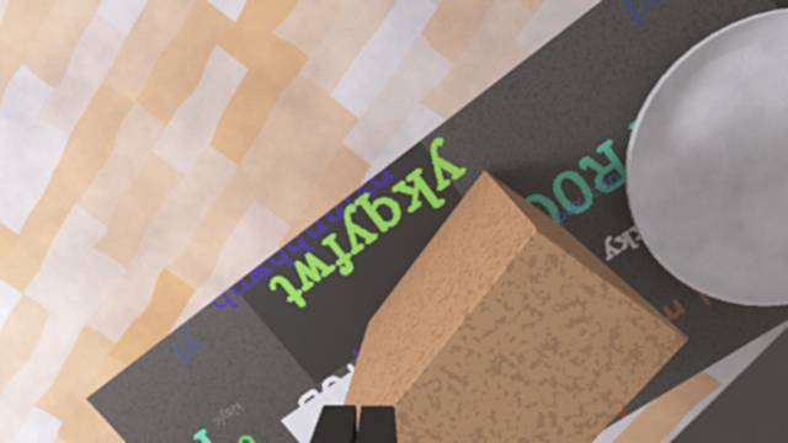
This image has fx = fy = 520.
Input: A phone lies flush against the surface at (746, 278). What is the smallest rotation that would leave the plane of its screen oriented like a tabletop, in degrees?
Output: 26°
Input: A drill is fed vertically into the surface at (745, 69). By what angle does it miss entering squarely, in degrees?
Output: 0°
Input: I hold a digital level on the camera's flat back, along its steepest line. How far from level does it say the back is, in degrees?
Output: 12°
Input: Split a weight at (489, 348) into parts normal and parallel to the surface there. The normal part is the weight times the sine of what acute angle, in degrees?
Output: 90°
